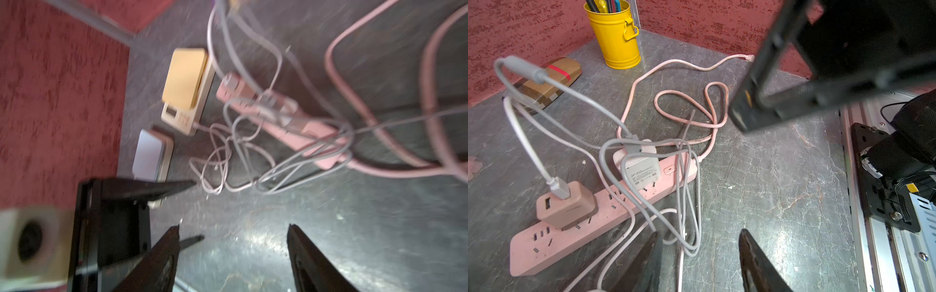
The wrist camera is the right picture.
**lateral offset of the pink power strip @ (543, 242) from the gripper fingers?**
17.9 cm to the left.

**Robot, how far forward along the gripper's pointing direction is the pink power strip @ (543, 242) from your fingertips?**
5.8 cm.

